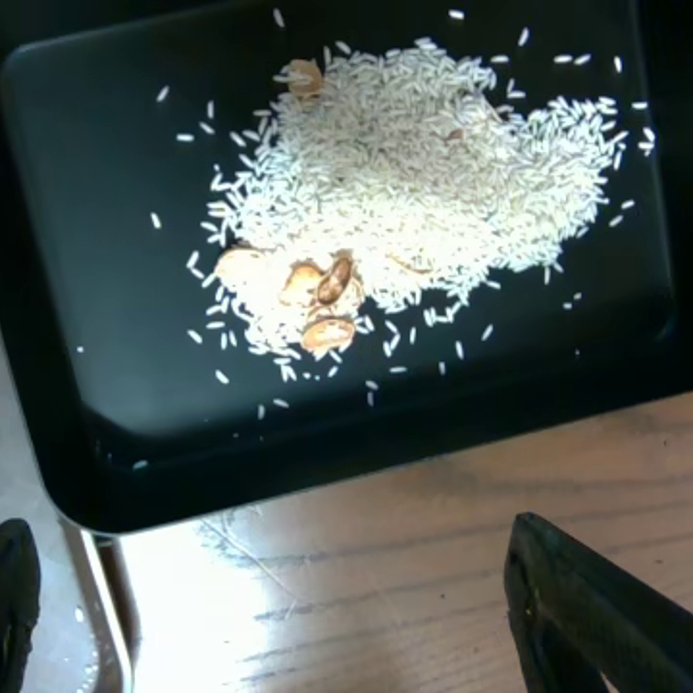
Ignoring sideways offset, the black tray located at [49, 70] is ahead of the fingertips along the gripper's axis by 179 mm.
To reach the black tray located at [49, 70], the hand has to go left.
